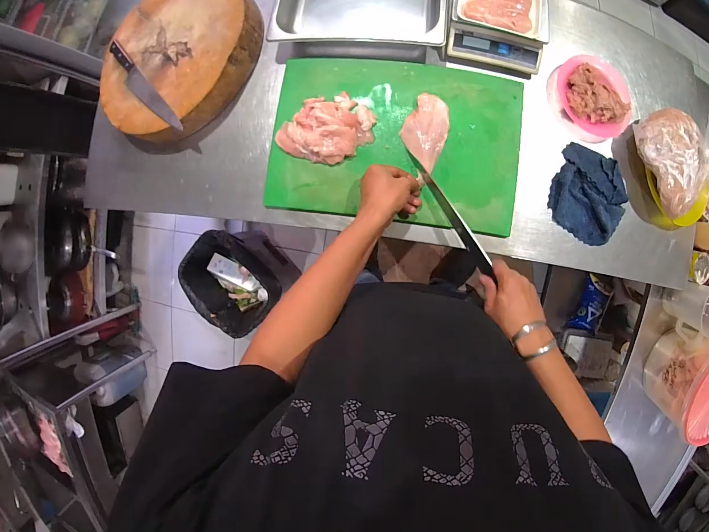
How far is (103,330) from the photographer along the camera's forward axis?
1.36 m

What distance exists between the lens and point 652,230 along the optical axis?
0.52 metres

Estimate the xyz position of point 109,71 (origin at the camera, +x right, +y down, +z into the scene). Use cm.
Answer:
(-54.0, -42.5, 53.7)

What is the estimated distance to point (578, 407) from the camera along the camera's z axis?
38.0cm

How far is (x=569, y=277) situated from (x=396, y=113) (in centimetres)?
101.3

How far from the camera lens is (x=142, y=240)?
5.106 ft

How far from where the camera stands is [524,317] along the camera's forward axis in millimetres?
441

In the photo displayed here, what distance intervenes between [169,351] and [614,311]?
2.08 meters

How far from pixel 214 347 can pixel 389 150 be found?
4.636 feet

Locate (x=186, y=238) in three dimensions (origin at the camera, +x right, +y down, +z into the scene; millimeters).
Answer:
(-810, -139, 1557)

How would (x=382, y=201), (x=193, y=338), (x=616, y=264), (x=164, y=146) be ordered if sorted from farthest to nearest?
(x=193, y=338)
(x=164, y=146)
(x=616, y=264)
(x=382, y=201)

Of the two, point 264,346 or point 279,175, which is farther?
point 279,175

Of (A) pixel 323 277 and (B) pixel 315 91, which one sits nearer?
(A) pixel 323 277

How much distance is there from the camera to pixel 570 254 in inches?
22.48

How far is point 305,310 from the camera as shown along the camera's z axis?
43.4cm

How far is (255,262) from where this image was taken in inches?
43.38

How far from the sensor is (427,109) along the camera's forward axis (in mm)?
542

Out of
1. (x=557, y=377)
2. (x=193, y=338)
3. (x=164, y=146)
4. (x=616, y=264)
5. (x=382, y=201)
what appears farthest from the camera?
(x=193, y=338)

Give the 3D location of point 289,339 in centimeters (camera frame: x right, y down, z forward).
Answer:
(-8.0, 8.9, 42.1)

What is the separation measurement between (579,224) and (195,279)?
1159 millimetres

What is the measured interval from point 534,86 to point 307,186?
46.5 cm

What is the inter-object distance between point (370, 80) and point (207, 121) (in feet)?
1.05

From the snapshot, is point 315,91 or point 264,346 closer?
point 264,346
